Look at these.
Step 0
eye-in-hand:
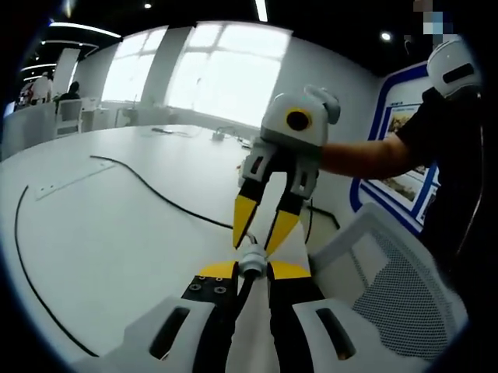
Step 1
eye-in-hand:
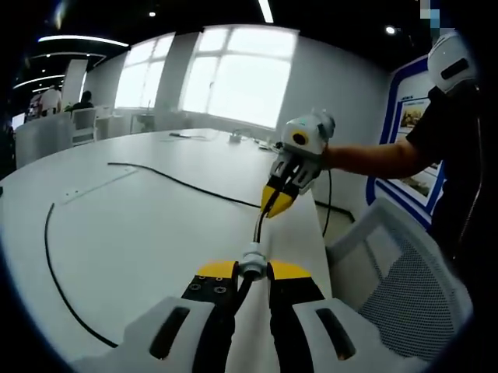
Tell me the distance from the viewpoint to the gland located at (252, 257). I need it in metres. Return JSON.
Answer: {"value_m": 0.115}
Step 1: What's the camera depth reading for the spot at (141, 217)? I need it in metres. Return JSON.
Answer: {"value_m": 0.268}
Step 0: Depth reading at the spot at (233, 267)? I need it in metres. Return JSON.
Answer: {"value_m": 0.100}
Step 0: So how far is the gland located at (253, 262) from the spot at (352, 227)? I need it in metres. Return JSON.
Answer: {"value_m": 0.245}
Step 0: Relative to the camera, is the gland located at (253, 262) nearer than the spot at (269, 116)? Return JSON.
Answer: {"value": true}
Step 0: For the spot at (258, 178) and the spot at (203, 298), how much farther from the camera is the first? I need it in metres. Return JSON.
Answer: {"value_m": 0.111}
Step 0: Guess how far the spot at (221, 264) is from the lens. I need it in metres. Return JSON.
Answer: {"value_m": 0.104}
